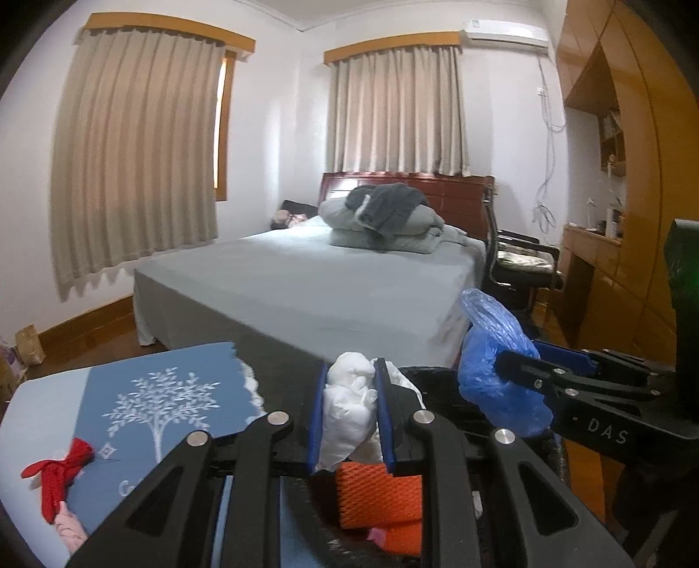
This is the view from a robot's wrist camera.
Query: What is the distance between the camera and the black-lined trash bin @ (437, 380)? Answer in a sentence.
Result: From the viewpoint of this photo, the black-lined trash bin @ (437, 380) is 384 mm away.
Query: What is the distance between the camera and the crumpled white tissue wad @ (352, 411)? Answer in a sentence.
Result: From the viewpoint of this photo, the crumpled white tissue wad @ (352, 411) is 93 mm away.
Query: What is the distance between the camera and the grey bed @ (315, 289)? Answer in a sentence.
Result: From the viewpoint of this photo, the grey bed @ (315, 289) is 910 mm away.
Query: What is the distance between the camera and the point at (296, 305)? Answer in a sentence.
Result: From the viewpoint of this photo, the point at (296, 305) is 770 mm away.
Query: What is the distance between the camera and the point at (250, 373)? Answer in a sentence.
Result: From the viewpoint of this photo, the point at (250, 373) is 434 mm away.
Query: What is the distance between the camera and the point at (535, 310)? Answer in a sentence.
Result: From the viewpoint of this photo, the point at (535, 310) is 1811 mm away.
